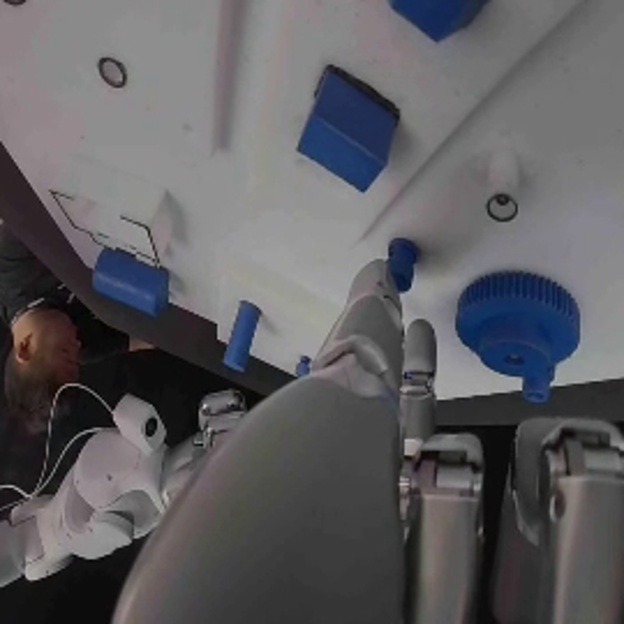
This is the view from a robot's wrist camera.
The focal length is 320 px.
Q: distance camera the point at (x=375, y=119)
A) 7.8 centimetres
B) 13.5 centimetres
A: A
Q: Of the point at (x=144, y=248) and the point at (x=428, y=139), which lies nearer to the camera?
A) the point at (x=144, y=248)
B) the point at (x=428, y=139)
A: B
Q: The point at (x=216, y=179) is how far from the camera?
A) 20.7 centimetres
B) 9.3 centimetres
C) 13.9 centimetres
D) 30.9 centimetres
A: C
Q: Tell me the distance between the point at (x=428, y=139) and the point at (x=375, y=119).
A) 3.7 centimetres
B) 1.8 centimetres
A: B
Q: How distant is the point at (x=216, y=179) from the point at (x=88, y=488)?
A) 59.6 centimetres
B) 29.6 centimetres
C) 84.5 centimetres
D) 42.0 centimetres
A: B
Q: Which object, the point at (x=345, y=186) or the point at (x=88, y=488), has more distance to the camera?
A) the point at (x=88, y=488)
B) the point at (x=345, y=186)
A: A
